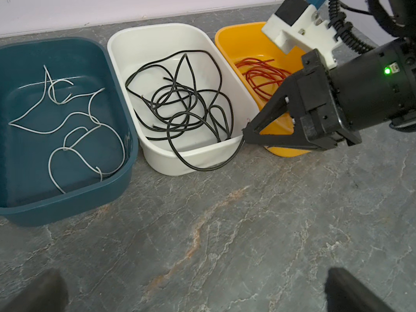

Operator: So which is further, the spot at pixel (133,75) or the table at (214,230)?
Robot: The spot at pixel (133,75).
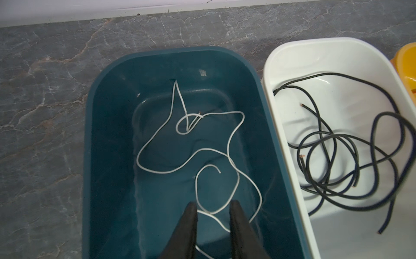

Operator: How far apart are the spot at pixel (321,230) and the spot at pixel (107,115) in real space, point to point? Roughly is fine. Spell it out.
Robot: Two hundred seventy-one millimetres.
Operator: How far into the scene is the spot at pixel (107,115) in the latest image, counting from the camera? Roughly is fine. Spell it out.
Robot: One hundred forty-five millimetres.
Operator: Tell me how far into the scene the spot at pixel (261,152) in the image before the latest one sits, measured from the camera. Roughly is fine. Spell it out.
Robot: Three hundred ninety-eight millimetres.
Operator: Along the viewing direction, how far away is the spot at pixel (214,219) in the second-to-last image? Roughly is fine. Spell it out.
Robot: Three hundred twenty-seven millimetres.
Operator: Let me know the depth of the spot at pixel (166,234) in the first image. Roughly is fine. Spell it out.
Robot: Three hundred six millimetres.
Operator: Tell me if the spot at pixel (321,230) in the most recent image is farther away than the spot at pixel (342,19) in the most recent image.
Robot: No.
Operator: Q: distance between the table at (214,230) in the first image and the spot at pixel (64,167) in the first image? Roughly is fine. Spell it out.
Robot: Two hundred one millimetres.
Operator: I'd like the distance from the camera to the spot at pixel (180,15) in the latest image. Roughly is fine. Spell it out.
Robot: Two hundred forty-seven millimetres.
